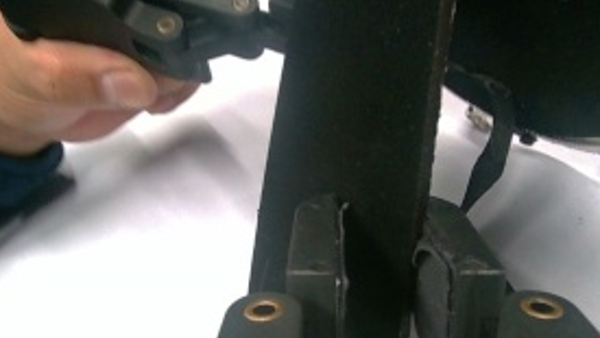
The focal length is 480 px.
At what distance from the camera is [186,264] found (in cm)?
20.4

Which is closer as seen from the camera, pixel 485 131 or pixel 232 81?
pixel 485 131

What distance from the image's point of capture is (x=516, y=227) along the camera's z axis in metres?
0.152

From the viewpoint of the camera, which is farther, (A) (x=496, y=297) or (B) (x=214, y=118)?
(B) (x=214, y=118)

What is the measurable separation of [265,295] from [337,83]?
49 mm

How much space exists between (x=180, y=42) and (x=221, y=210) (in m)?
0.095

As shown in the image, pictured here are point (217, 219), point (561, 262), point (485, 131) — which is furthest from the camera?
point (217, 219)

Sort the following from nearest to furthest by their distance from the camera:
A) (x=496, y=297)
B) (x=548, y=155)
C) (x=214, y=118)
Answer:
(x=496, y=297) → (x=548, y=155) → (x=214, y=118)

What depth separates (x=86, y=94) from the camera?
6.60 inches

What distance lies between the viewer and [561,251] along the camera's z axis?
14.0 cm

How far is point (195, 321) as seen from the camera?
18.0 centimetres

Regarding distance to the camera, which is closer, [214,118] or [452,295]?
[452,295]

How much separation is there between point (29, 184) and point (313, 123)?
220 mm

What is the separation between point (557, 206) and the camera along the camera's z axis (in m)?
0.151

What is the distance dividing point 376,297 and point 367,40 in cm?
5.1

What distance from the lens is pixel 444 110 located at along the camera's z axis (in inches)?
8.06

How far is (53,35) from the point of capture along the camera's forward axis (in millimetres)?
161

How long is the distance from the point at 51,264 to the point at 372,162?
0.691 feet

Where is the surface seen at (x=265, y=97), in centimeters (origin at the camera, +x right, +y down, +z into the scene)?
(-1.9, -4.0, 27.0)

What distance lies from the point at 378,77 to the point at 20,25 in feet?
0.419

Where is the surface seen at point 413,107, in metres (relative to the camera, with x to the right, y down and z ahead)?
(0.021, -0.011, 0.085)

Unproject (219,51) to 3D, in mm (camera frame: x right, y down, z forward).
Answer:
(-24, -36, 150)

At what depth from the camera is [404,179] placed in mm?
86
